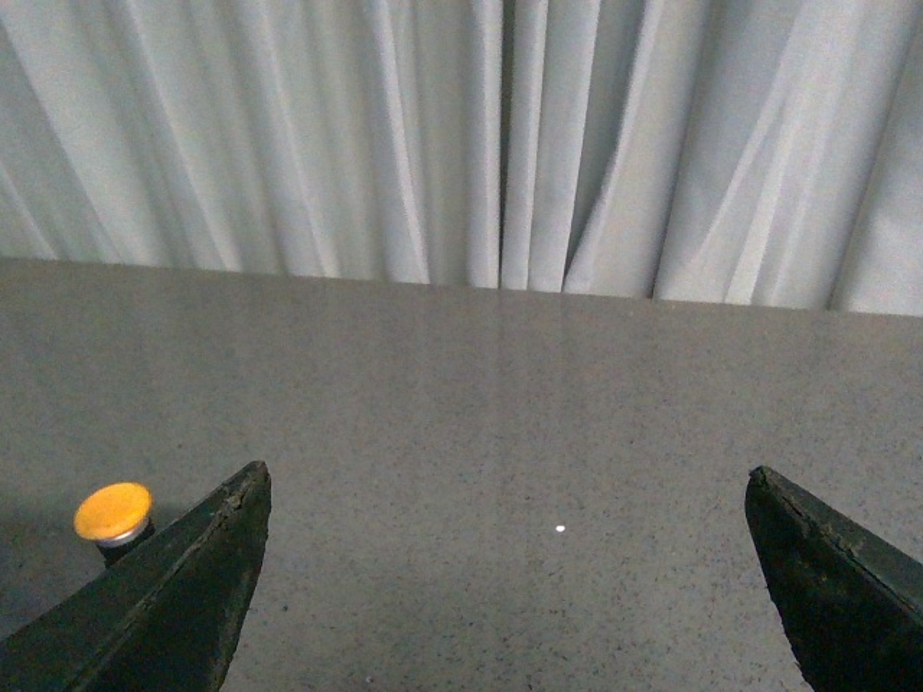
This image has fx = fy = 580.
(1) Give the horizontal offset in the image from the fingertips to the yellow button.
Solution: 19.8 cm to the left
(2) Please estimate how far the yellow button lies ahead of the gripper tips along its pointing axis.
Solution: Around 15.2 cm
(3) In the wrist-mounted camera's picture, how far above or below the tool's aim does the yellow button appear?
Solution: 16.1 cm down
